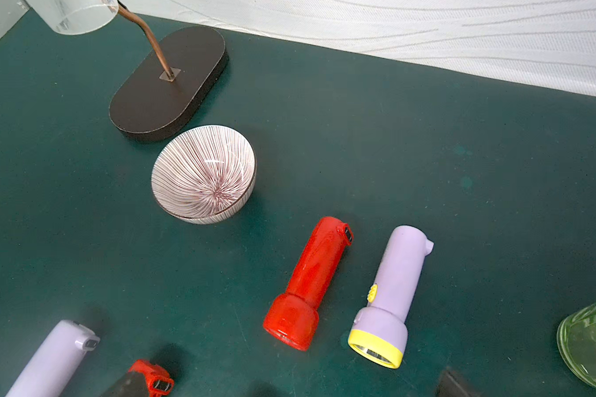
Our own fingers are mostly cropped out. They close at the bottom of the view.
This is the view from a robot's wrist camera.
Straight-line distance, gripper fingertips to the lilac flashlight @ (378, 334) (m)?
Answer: Looks like 0.175 meters.
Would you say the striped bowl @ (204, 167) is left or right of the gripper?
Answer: Going by the photo, left.
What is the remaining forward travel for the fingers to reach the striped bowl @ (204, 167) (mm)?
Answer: Around 284 millimeters forward.
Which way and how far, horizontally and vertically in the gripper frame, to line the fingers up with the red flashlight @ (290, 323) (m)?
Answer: It's 0.002 meters right and 0.104 meters down.
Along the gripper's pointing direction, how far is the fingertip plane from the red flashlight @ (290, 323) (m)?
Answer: 0.132 meters in the pointing direction.
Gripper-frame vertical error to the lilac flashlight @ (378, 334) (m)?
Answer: It's 0.103 meters down in the gripper's frame.
